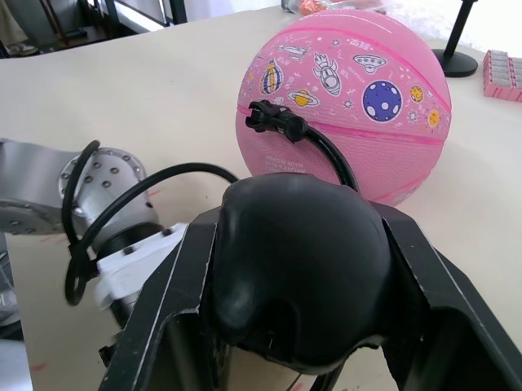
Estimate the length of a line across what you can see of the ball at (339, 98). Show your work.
Real span: about 15.5 cm
Endpoints: (244, 78), (449, 123)
Span in the image = sqrt((449 - 244)^2 + (123 - 78)^2) = 210 px
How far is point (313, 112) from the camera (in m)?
0.20
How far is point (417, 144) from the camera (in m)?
0.21
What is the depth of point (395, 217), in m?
0.07
